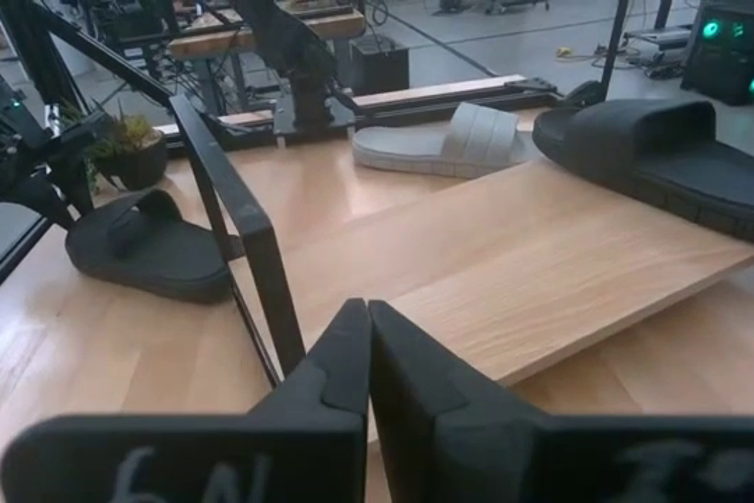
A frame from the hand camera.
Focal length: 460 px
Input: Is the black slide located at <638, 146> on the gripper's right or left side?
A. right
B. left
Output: A
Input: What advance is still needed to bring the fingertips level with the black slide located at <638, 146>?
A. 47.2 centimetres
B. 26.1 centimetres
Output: B
